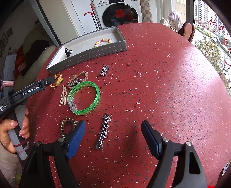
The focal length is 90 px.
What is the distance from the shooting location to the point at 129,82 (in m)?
0.180

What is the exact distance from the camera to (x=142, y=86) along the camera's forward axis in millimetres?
170

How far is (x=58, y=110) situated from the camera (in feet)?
0.615

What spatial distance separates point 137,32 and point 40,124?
20.05 inches

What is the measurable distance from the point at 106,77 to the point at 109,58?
0.075 meters

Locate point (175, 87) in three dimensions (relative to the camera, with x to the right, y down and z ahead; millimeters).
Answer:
(131, -23, 151)

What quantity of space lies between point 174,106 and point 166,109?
19 mm

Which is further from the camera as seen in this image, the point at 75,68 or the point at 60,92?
the point at 75,68

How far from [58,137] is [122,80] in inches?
7.34

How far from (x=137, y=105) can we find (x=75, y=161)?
15.7 centimetres

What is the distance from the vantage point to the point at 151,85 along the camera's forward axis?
0.166 meters

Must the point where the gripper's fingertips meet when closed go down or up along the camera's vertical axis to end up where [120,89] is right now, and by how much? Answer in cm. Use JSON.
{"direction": "up", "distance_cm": 5.4}

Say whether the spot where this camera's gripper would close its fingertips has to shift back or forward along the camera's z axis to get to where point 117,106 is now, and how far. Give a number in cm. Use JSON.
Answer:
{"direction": "forward", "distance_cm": 3.1}

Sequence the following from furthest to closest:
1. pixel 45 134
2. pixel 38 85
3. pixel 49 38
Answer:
pixel 49 38
pixel 45 134
pixel 38 85

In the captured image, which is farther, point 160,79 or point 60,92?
point 60,92

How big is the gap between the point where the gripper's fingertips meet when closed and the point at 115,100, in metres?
0.051

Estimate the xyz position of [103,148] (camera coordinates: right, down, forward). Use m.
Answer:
(-0.015, 0.080, 0.129)

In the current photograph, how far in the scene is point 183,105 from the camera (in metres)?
0.129

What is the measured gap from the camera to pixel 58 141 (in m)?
0.066

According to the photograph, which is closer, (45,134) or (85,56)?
(45,134)

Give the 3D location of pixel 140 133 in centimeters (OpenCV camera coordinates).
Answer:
(4.3, 5.5, 12.9)

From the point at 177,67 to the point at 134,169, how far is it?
9.45 inches

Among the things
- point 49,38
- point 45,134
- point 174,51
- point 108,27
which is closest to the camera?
point 45,134

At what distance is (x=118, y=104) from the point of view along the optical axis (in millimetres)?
162

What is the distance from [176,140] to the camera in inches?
4.19

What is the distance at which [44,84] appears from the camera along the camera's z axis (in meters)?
0.136

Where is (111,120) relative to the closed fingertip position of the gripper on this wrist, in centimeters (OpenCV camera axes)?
(-0.4, 0.0, 2.1)
